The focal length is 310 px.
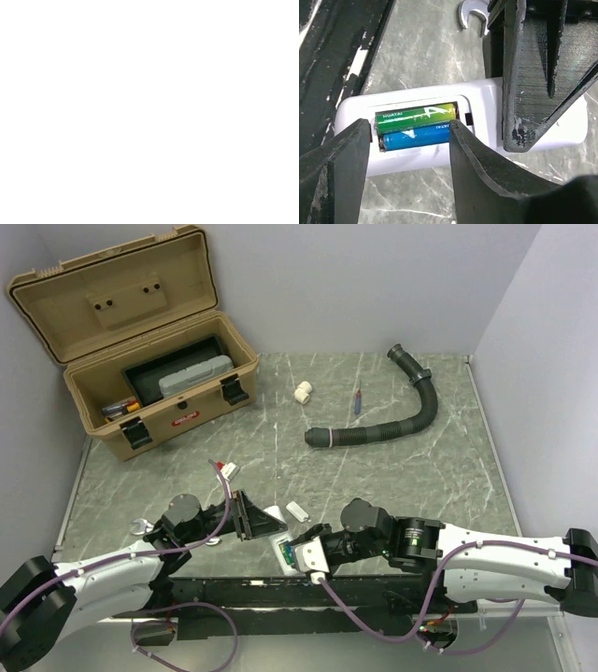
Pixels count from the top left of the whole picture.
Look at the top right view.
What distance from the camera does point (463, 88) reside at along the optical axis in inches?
6.65

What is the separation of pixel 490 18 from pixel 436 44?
5.82 inches

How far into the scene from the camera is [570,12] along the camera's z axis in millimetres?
162

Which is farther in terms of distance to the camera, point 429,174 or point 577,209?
point 429,174

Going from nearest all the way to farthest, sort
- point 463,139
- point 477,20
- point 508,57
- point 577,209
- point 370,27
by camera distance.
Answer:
point 577,209 < point 463,139 < point 508,57 < point 370,27 < point 477,20

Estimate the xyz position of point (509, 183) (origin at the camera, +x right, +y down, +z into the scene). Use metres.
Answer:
(0.014, 0.017, 0.075)

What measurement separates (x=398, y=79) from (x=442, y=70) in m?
0.054

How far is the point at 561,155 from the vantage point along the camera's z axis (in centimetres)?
41.3

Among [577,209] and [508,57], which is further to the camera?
[508,57]

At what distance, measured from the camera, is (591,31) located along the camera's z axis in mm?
167

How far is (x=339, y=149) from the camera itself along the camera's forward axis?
100 mm

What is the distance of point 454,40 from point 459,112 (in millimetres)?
207

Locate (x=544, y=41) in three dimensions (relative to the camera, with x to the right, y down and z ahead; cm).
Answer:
(5.0, -3.8, 16.3)

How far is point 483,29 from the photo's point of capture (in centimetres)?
37.3

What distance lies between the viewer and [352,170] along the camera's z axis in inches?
4.31

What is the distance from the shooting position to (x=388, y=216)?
0.293 m

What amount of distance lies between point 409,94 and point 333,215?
8.9cm
